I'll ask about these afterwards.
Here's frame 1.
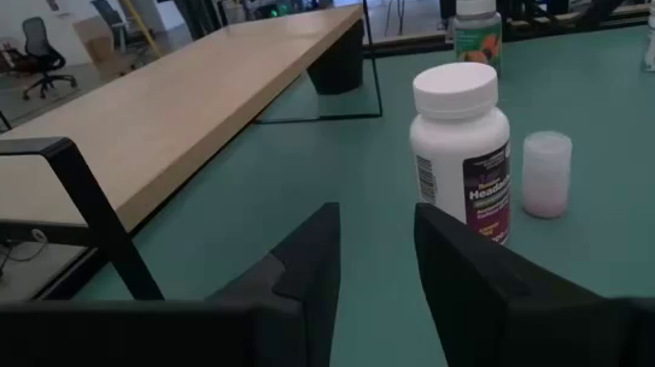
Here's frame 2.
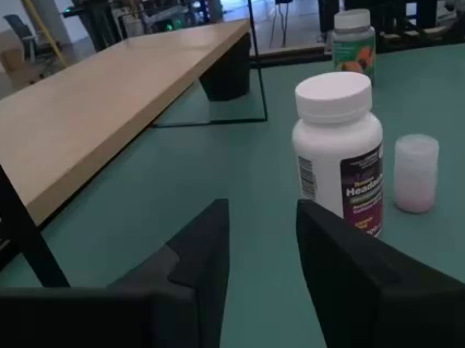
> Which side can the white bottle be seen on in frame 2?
right
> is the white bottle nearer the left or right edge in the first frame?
right
